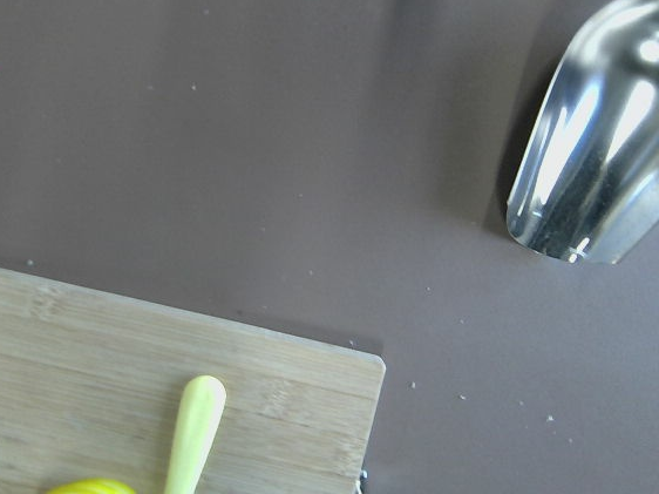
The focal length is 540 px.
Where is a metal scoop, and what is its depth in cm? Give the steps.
Location: (584, 194)
Edge pixels: (582, 27), (582, 258)
Span in the image = 258 − 27 = 231 px
Actual span ≈ 12.0 cm
Depth = focal length × actual span ÷ span in the image = 540 × 12.0 ÷ 231 = 28.1 cm
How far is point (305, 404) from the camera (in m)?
0.29
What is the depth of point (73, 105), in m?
0.30
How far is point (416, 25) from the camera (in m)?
0.30
